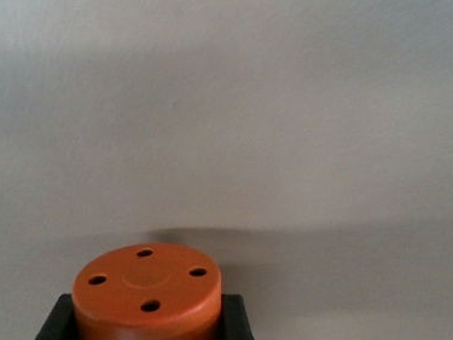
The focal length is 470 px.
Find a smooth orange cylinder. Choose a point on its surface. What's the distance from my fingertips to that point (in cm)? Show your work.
Where the fingertips would meet: pixel (152, 319), depth: about 16.4 cm
Smooth orange cylinder: pixel (149, 330), depth: about 11.9 cm
Ahead = object depth - fingertip depth = 11.9 - 16.4 = -4.5 cm
Right of the fingertips: about 0.2 cm
Down from the fingertips: about -1.4 cm
Total distance = sqrt(ahead^2 + right^2 + down^2) = sqrt((-4.5)^2 + 0.2^2 + (-1.4)^2) = 4.7 cm
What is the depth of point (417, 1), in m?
0.142
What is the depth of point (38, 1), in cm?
15.4
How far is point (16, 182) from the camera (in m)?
0.173
